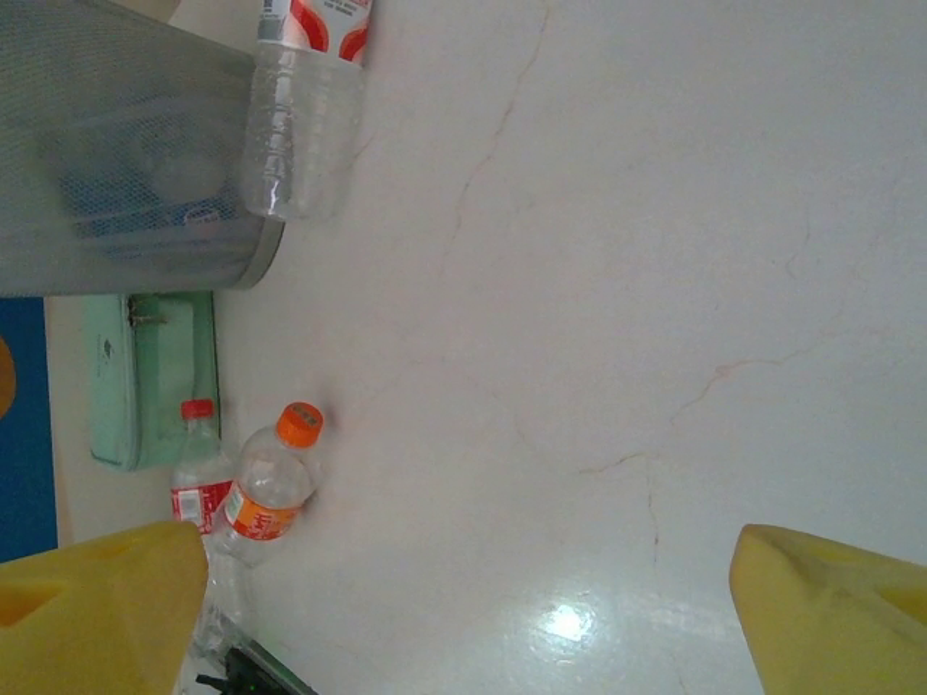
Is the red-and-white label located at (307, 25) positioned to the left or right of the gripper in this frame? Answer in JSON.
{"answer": "left"}
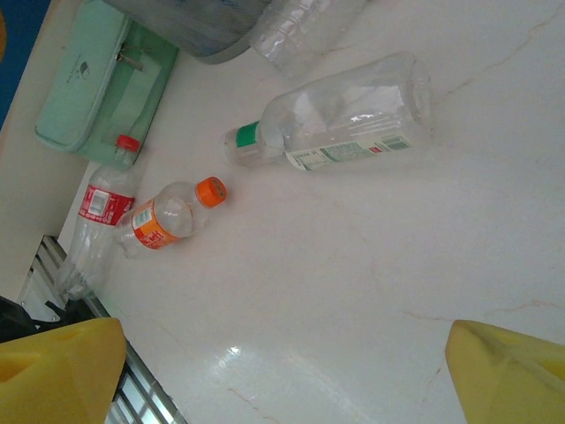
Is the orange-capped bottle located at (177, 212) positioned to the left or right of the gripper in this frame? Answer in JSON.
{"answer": "left"}
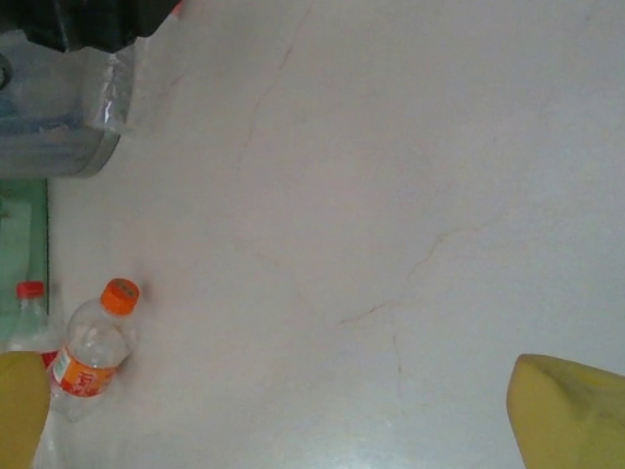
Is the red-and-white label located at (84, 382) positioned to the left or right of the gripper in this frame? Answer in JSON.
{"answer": "left"}
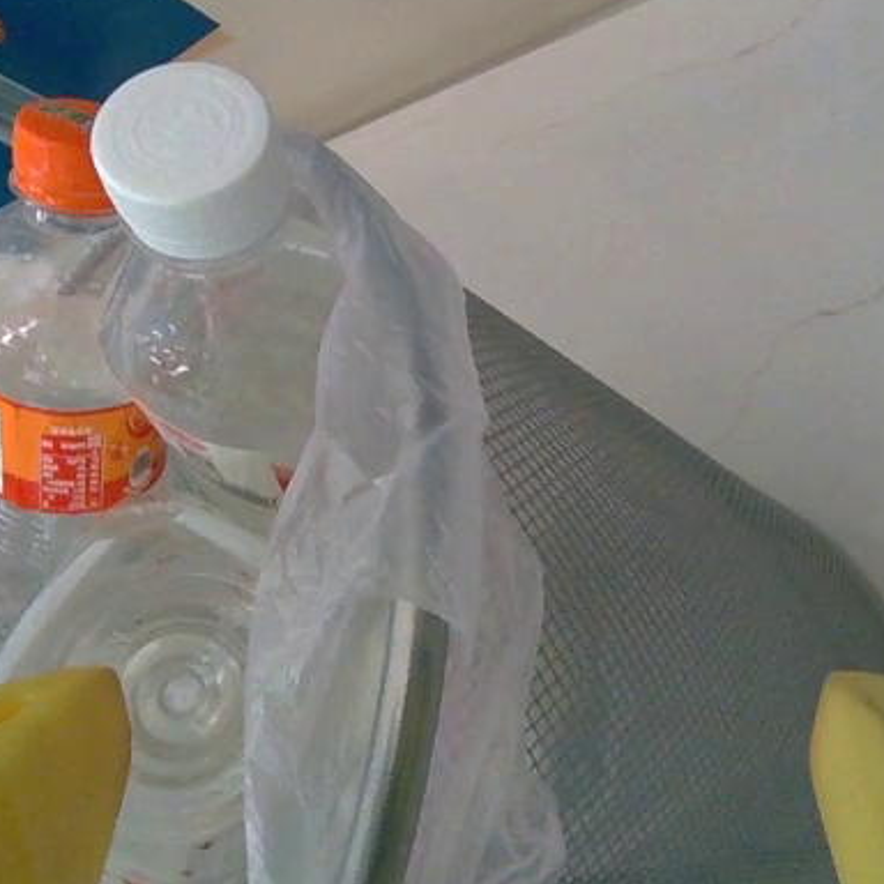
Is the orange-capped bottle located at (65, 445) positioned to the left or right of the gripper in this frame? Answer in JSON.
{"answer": "left"}
